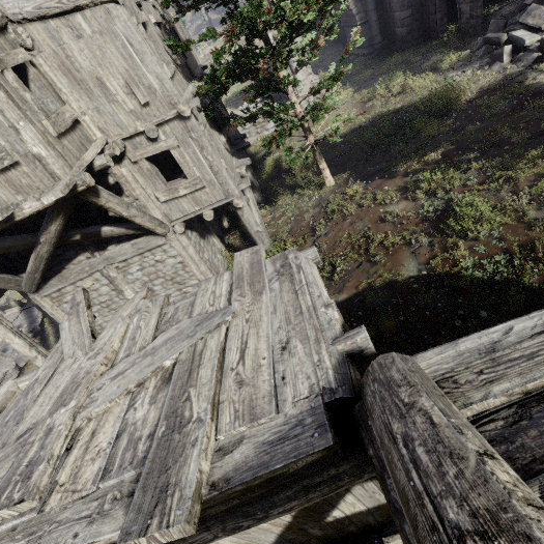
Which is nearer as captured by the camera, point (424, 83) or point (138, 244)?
point (138, 244)

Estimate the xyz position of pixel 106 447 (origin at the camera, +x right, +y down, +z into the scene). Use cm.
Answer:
(-140, 148, 301)

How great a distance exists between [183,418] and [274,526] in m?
1.60

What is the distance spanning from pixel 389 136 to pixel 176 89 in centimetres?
849

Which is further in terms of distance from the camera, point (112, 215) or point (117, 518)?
point (112, 215)

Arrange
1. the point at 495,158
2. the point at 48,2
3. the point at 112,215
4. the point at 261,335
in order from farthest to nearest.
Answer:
1. the point at 112,215
2. the point at 495,158
3. the point at 48,2
4. the point at 261,335

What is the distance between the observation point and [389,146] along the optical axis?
12.7m

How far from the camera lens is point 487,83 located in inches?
453

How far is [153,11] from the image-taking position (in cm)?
1042

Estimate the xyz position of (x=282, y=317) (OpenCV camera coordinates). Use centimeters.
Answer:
(12, 46, 343)

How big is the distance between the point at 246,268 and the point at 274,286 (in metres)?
0.84

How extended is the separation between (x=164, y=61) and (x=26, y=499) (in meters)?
9.61

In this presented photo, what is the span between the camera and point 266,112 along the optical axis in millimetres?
10862

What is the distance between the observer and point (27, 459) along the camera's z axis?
3162 millimetres

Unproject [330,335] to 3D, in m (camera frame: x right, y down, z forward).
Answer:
(0.53, 0.56, 2.99)

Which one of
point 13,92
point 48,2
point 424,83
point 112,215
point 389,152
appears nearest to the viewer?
point 13,92

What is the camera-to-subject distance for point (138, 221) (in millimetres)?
8987

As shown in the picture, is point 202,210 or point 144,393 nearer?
point 144,393

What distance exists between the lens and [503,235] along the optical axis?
22.9 feet

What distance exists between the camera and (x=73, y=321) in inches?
203

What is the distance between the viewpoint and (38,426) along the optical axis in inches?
138

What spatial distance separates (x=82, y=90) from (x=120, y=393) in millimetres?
7795

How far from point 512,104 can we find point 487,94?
1.54 m
